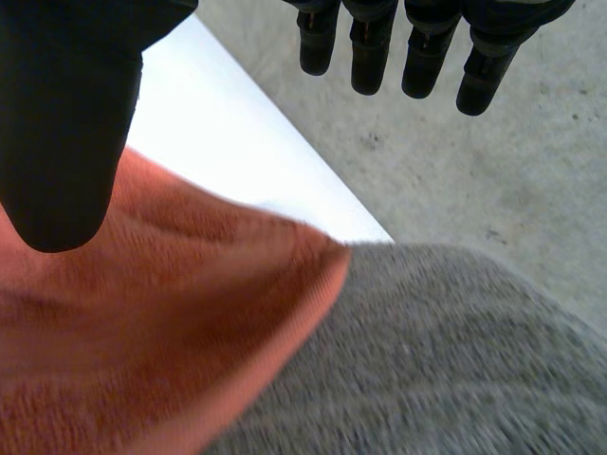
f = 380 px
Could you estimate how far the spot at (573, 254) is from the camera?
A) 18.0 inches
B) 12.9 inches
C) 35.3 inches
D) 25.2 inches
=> A
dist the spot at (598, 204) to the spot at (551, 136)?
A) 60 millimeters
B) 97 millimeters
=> B
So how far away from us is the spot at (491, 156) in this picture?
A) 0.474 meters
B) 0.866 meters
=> A
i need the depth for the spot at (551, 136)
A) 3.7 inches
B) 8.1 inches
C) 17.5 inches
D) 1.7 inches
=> C
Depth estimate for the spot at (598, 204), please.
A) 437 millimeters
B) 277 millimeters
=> A
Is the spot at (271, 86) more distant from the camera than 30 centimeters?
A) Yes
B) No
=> A
